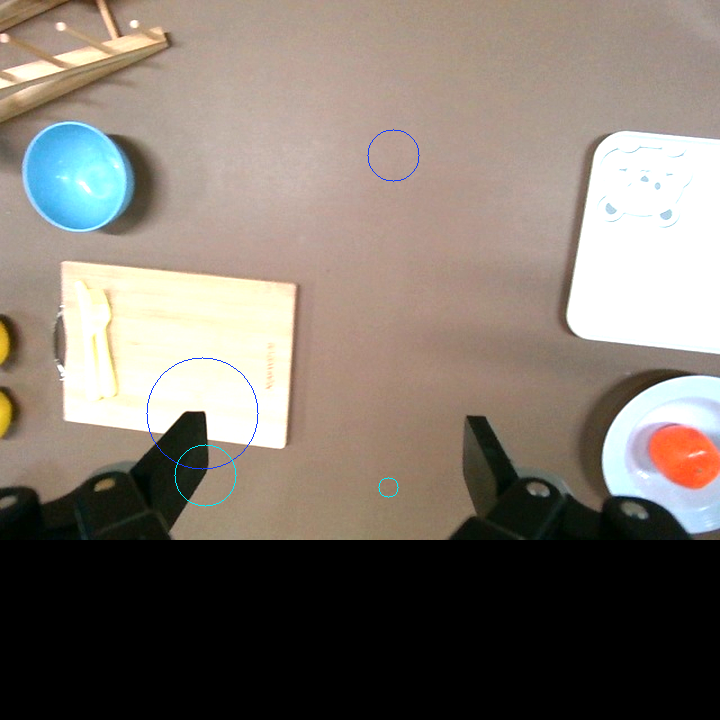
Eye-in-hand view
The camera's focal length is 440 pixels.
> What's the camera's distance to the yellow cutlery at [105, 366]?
61.2 cm
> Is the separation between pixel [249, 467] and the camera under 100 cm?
yes
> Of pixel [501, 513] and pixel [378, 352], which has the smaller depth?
pixel [501, 513]
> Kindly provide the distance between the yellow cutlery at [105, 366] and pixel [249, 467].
25.2 cm
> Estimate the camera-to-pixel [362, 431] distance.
62.0 cm
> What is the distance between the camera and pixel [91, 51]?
54.2 cm
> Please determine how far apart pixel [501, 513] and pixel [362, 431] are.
54.9 cm
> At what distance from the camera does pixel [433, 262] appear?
58.2 cm
